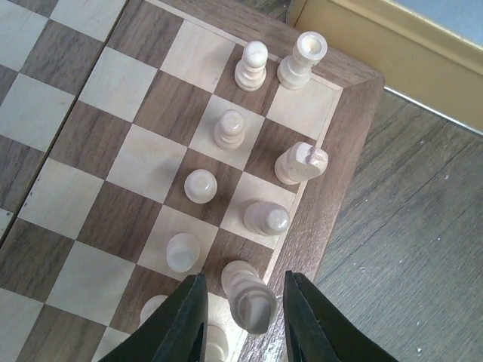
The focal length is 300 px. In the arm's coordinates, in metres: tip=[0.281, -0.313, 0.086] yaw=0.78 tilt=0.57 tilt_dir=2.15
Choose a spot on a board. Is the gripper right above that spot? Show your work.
Board: at (83, 253)
Going straight down, the gripper lands at: (243, 285)
Gap right in the image: about -0.069 m
Gap up in the image: about 0.008 m
Image right, in the arm's axes = (cos(yaw), sin(yaw)) = (cos(0.78), sin(0.78)) = (0.711, 0.703)
Image up, in the arm's axes = (-sin(yaw), cos(yaw)) = (-0.703, 0.711)
Move = gap right * image right + gap up * image up = -0.069 * (0.711, 0.703) + 0.008 * (-0.703, 0.711) = (-0.055, -0.043) m
Target = tip + move = (0.281, -0.313) + (-0.055, -0.043) = (0.226, -0.356) m
Length of the move = sqrt((-0.055)^2 + (-0.043)^2) = 0.070 m
Lined up (within 0.02 m)? 0.070 >= 0.02, so no
